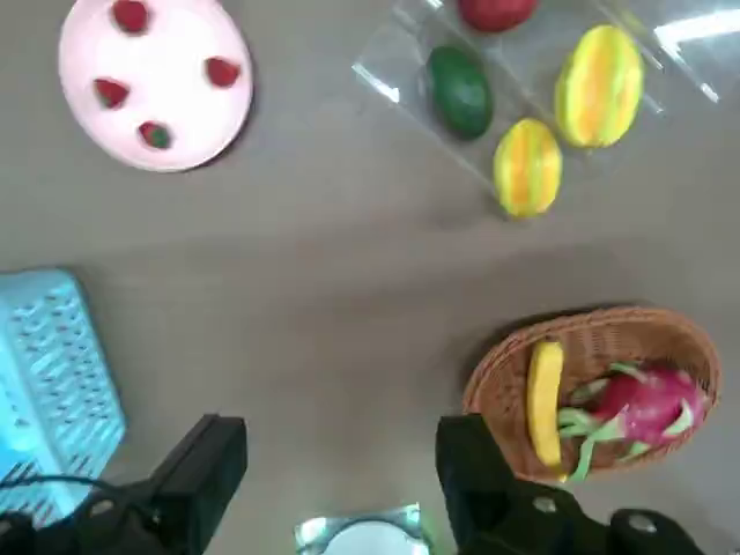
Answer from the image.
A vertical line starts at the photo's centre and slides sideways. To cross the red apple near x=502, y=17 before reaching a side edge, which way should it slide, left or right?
right
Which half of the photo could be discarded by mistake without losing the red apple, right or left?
left
